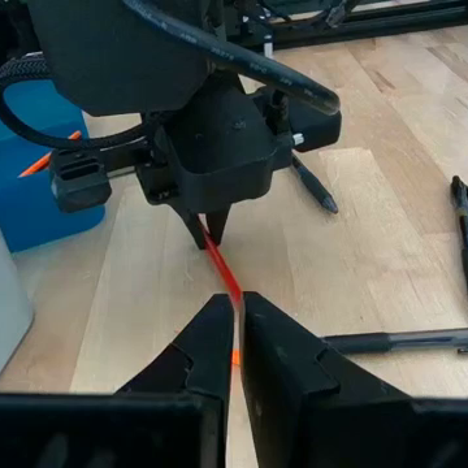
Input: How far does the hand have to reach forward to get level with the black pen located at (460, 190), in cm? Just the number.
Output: 21.8
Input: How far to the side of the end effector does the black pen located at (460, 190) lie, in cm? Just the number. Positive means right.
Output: +19.1
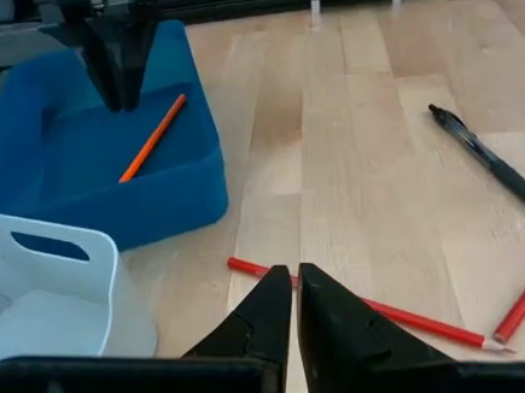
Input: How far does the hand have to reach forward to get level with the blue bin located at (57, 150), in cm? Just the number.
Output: 30.4
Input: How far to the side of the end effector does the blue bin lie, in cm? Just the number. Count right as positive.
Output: -21.9
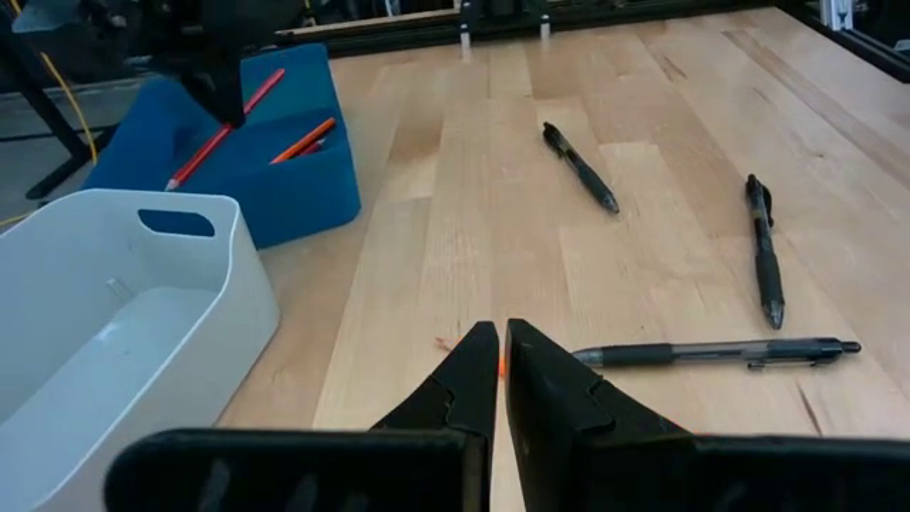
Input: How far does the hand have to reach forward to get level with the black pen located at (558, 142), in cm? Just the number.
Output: 30.9
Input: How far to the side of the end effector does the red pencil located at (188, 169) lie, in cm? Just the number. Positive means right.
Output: -27.5
